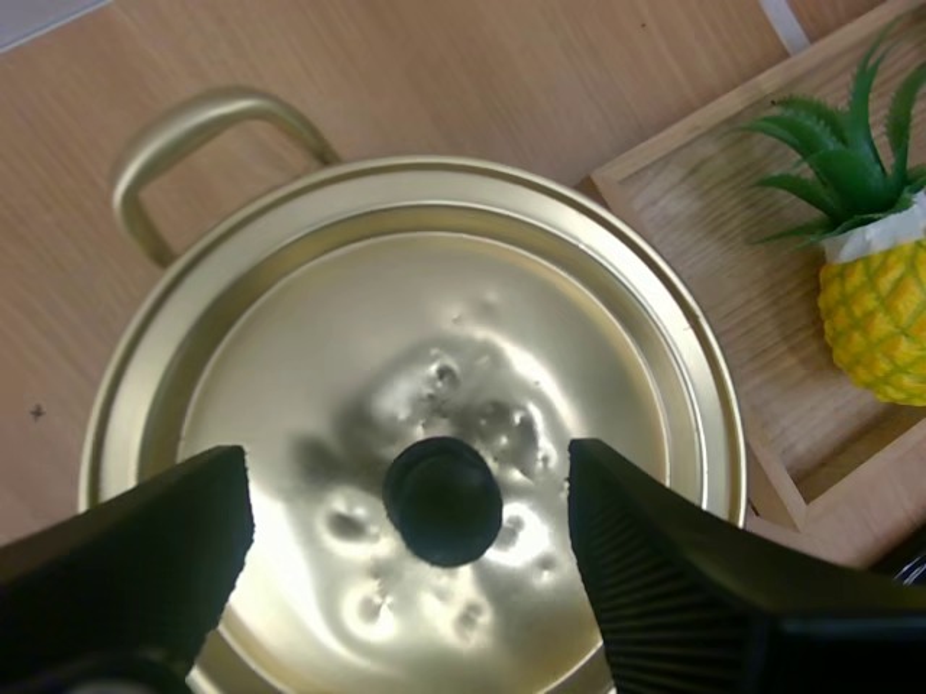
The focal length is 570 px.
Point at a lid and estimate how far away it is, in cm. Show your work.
Location: (387, 304)
Endpoints: (92, 423), (738, 427)
Apparent size = √((738 − 92)² + (427 − 423)²) = 646 px
Physical size ≈ 16.7 cm
Depth = focal length × physical size ÷ apparent size = 570 × 16.7 ÷ 646 = 14.7 cm
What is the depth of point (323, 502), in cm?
14.0
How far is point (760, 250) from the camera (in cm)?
23.6
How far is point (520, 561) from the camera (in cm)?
14.5
